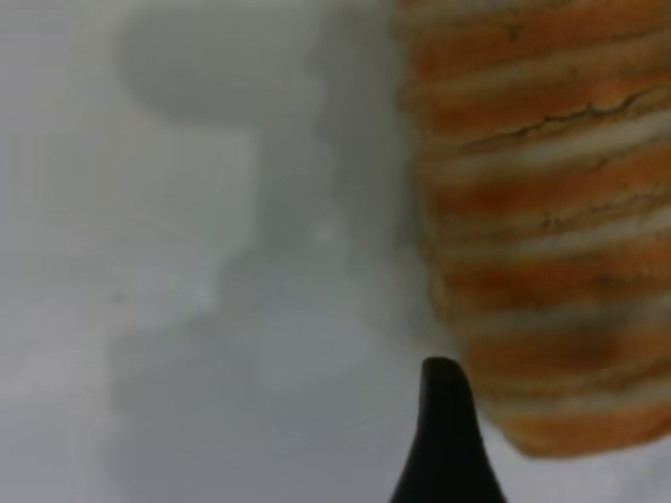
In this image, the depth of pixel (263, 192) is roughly 173 millimeters.
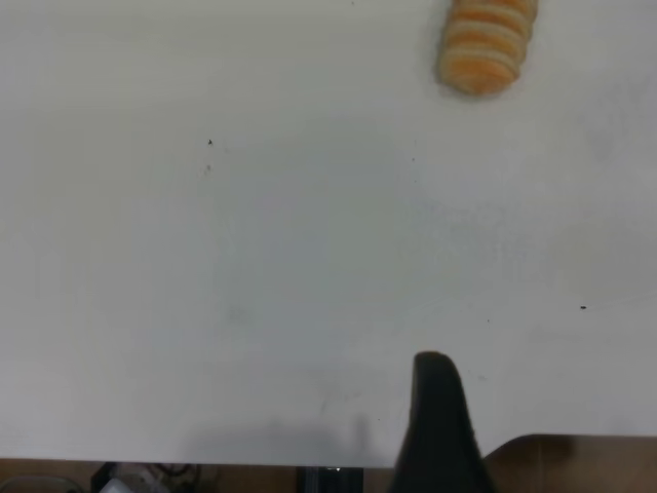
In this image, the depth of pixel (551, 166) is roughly 482 millimeters.
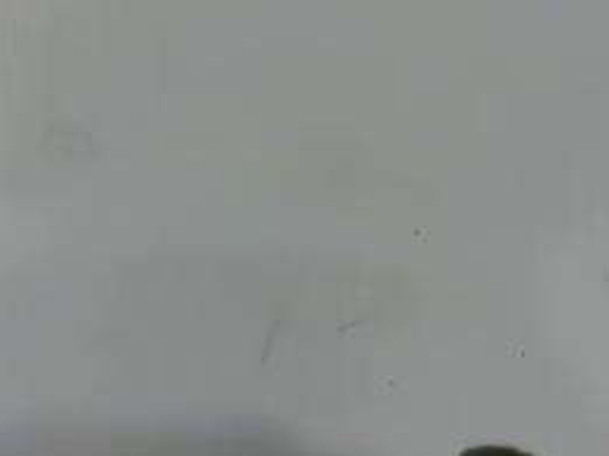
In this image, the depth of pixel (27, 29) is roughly 434 millimeters.
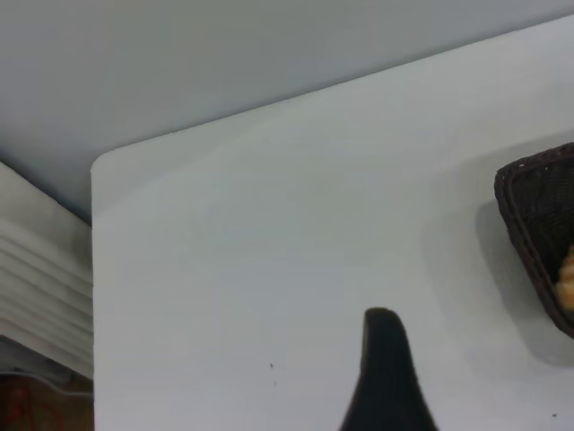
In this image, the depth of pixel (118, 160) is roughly 812 millimeters.
